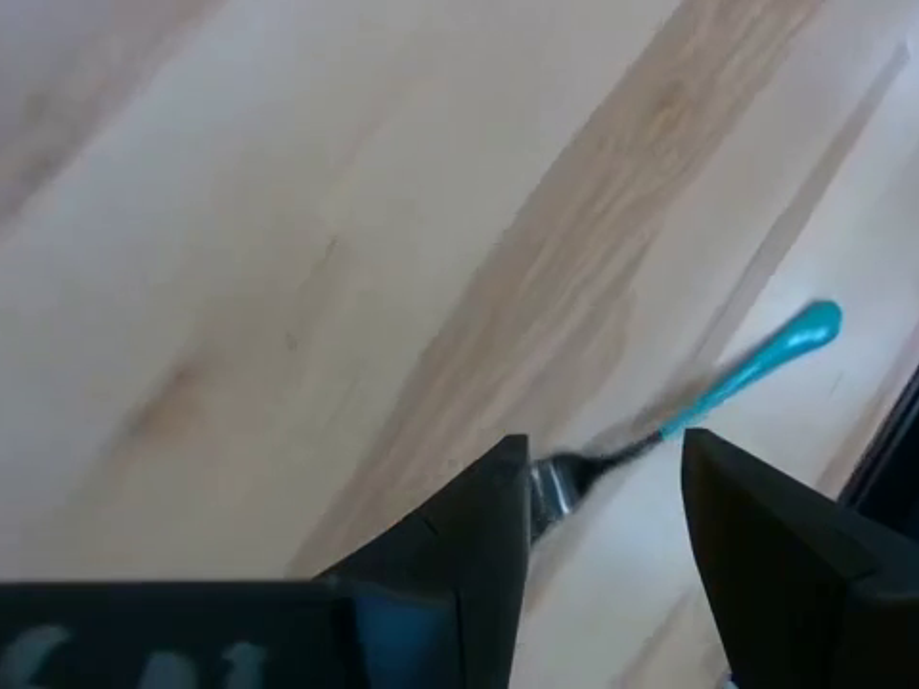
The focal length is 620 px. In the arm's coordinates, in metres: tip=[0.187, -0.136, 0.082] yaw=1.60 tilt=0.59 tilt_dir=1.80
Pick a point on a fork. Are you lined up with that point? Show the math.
Fork: pixel (695, 414)
Spot straight below the gripper: (407, 354)
Gap right in the image ≈ 0.120 m
Gap up in the image ≈ -0.041 m
Image right, in the arm's axes = (cos(yaw), sin(yaw)) = (cos(1.60), sin(1.60)) = (-0.029, 1.000)
Image up, in the arm's axes = (-sin(yaw), cos(yaw)) = (-1.000, -0.029)
Move = gap right × image right + gap up × image up = 0.120 × (-0.029, 1.000) + (-0.041) × (-1.000, -0.029) = (0.038, 0.121) m
Goal = tip + move = (0.187, -0.136) + (0.038, 0.121) = (0.225, -0.015) m
Length of the move = √(0.038² + 0.121²) = 0.127 m
Lined up (within 0.02 m)? 0.127 ≥ 0.02, so no
